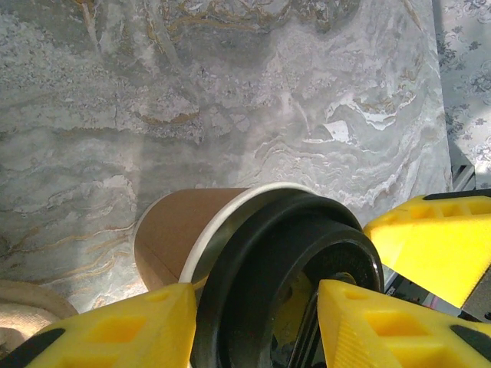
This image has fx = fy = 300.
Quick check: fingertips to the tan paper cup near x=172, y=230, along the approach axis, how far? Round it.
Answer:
About 0.04 metres.
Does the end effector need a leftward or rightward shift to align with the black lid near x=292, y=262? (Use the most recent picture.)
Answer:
Right.
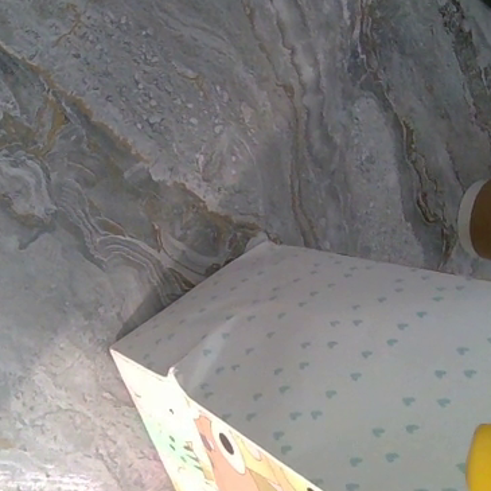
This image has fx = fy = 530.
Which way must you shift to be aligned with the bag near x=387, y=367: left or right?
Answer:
Right.
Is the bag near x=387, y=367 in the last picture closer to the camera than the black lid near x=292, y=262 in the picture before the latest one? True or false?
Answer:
False.
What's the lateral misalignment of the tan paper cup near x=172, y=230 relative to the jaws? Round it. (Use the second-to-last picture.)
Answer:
Left 0.03 metres.
